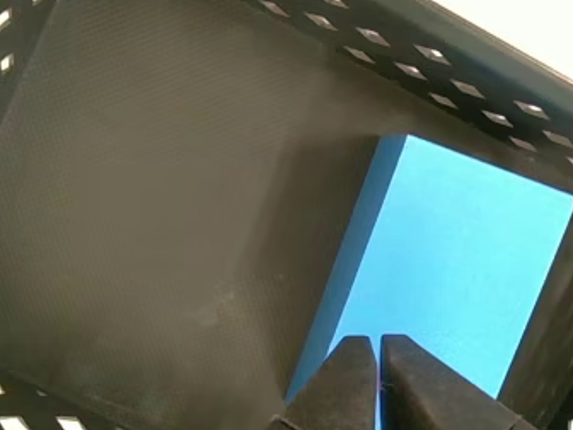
[INFO] point (401, 46) or point (232, 209) farther away: point (232, 209)
[INFO] camera proximity point (500, 429) vs point (29, 343): point (500, 429)
[INFO] Euclidean point (500, 429)–point (304, 338) (centimeters): 13.9
